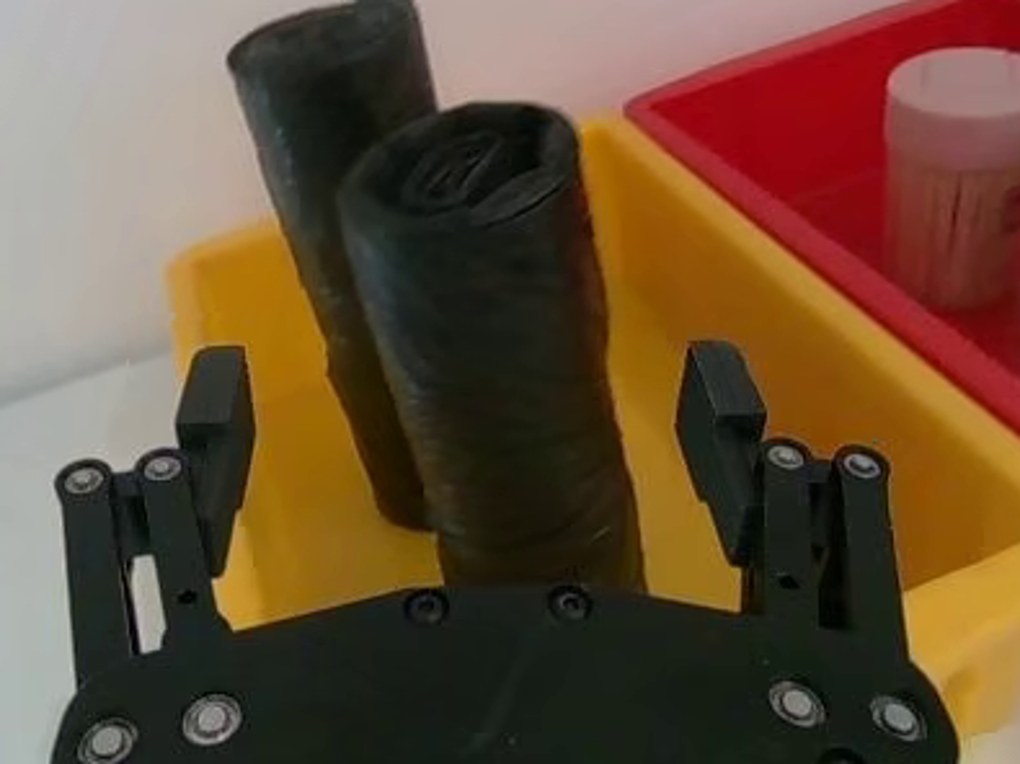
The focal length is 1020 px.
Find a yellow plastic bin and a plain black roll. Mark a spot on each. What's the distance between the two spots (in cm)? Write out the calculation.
Yellow plastic bin: pixel (825, 354), depth ~ 27.6 cm
Plain black roll: pixel (468, 220), depth ~ 16.9 cm
Offset in the image plane ~ 10.1 cm
Depth offset = 27.6 - 16.9 = 10.7 cm
Distance = sqrt(offset in the image plane**2 + depth offset**2) = sqrt(10.1**2 + 10.7**2) = 14.7 cm
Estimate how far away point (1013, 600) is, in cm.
19.4
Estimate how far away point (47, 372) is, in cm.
44.9
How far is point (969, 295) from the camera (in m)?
0.359
